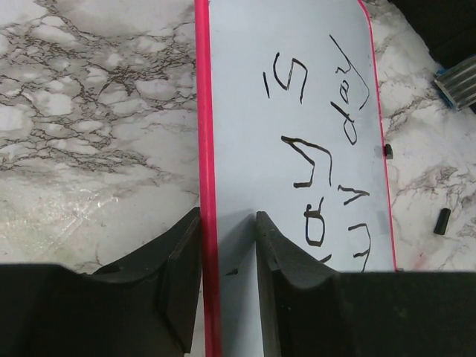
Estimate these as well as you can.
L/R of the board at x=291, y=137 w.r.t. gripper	right
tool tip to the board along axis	6 cm
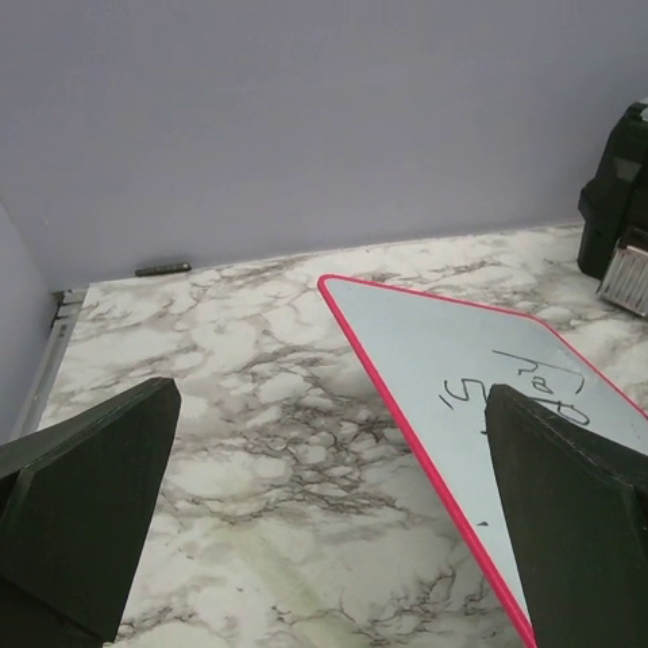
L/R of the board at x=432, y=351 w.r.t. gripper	right
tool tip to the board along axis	19 cm
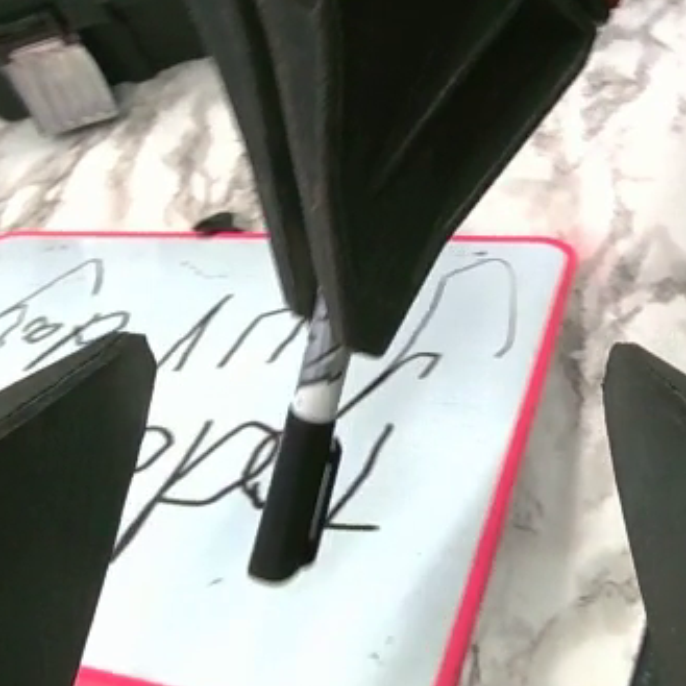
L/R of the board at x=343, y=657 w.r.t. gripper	left
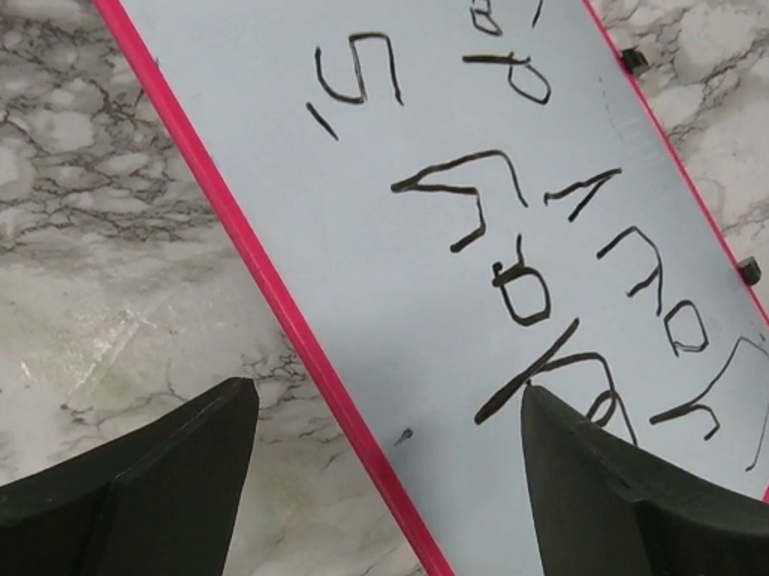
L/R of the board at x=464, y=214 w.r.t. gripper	right
